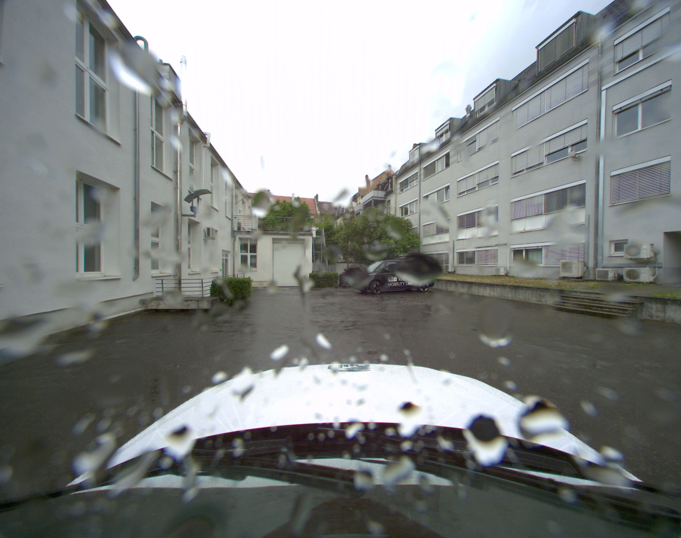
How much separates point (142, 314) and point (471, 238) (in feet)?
69.6

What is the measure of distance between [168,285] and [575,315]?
1294cm

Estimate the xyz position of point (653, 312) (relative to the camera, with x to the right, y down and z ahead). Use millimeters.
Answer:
(8522, 1227, 7042)

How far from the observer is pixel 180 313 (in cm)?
732

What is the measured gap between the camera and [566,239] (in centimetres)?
1407

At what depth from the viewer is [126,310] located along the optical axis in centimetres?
724

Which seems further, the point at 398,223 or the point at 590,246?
the point at 398,223

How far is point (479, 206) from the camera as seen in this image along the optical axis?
65.5ft

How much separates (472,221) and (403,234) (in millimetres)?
6090

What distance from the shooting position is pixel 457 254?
73.3 ft

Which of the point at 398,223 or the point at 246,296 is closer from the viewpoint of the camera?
the point at 246,296

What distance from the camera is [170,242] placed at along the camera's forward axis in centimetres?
973

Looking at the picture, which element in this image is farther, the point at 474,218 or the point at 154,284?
the point at 474,218

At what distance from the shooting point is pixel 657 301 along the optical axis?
274 inches

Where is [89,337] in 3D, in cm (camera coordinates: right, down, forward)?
(-568, 152, 565)

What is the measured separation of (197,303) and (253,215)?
844 inches

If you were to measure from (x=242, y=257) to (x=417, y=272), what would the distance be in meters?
14.7

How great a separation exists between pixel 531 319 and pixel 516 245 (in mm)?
11789

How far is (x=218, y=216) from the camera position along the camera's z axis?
15190mm

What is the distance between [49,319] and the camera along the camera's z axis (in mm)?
4998

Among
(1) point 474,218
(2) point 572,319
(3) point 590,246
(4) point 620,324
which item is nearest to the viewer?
(4) point 620,324

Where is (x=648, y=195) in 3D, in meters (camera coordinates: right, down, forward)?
(13.14, -3.08, 11.04)

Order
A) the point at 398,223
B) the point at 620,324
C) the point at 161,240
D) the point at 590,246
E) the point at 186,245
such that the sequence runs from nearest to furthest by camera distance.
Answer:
the point at 620,324 → the point at 161,240 → the point at 186,245 → the point at 590,246 → the point at 398,223
